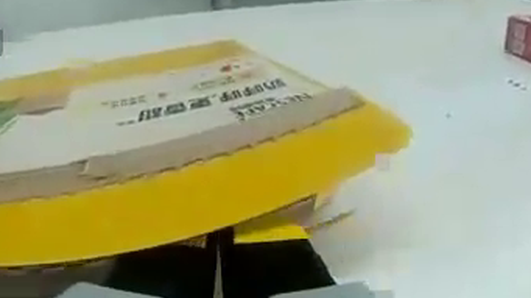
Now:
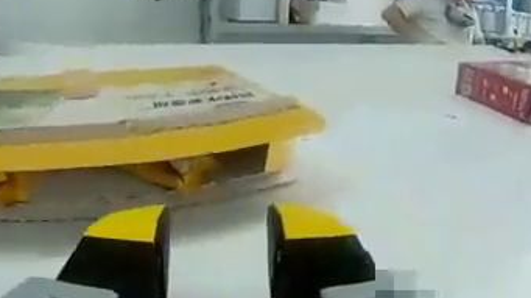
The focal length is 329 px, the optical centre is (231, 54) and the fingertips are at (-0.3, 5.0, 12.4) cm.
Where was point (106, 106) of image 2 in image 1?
[75, 125]
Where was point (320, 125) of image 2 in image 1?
[403, 139]
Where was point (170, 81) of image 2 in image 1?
[167, 69]
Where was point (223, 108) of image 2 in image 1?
[246, 115]
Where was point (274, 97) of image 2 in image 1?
[321, 90]
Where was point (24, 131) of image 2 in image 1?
out of view
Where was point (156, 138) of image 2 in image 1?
[134, 190]
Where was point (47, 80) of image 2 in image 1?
[11, 86]
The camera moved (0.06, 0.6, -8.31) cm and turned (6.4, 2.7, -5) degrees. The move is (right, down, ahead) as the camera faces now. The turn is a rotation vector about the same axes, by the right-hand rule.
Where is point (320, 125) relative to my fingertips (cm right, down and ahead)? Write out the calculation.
In image 1: (403, 139)
Lens distortion: large, but it has little effect on this depth
Without the rotation = (403, 139) rotated by (-6.4, -2.7, 5) degrees = (380, 192)
Disparity in y = 192 - 125 = 67 px
Pixels from centre = 192 - 54 = 138 px
Depth = (focal length * move down - pixels from centre * move ahead) / disparity = (329 * 0.6 - 138 * (-8.31)) / 67 = (197.4 - (-1146.78)) / 67 = 1344.18 / 67 = 20.1 cm
Right of the camera: about 5.7 cm
Down from the camera: about 4.5 cm
Offset = (right, down, depth) - fingertips = (5.7, 4.5, 20.1) - (-0.3, 5.0, 12.4) = (6.0, -0.5, 7.7) cm
Would closing now pinch that exact spot? no
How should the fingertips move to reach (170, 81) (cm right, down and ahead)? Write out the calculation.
In image 1: (167, 69)
Lens distortion: small
Without the rotation = (167, 69) rotated by (-6.4, -2.7, 5) degrees = (147, 100)
Disparity in x = 147 - 170 = -23 px
Pixels from centre = 147 - 231 = -84 px
Depth = (focal length * move right - pixels from centre * move ahead) / disparity = (329 * 0.06 - (-84) * (-8.31)) / (-23) = (19.74 - 698.04) / (-23) = -678.3 / (-23) = 29.5 cm
Right of the camera = (x - centre x) * depth / focal length = (170 - 231) * 29.5 / 329 = -5.5 cm
Down from the camera = (y - centre y) * depth / focal length = (81 - 54) * 29.5 / 329 = 2.4 cm
Offset = (right, down, depth) - fingertips = (-5.5, 2.4, 29.5) - (-0.3, 5.0, 12.4) = (-5.2, -2.6, 17.1) cm
Would closing now pinch that exact spot? no
